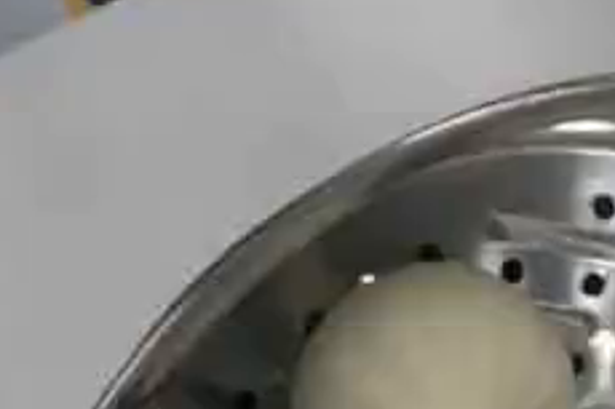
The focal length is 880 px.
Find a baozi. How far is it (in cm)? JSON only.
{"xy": [437, 383], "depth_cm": 19.3}
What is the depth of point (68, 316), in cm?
36.3
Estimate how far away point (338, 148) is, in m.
0.39
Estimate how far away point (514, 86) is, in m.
0.41
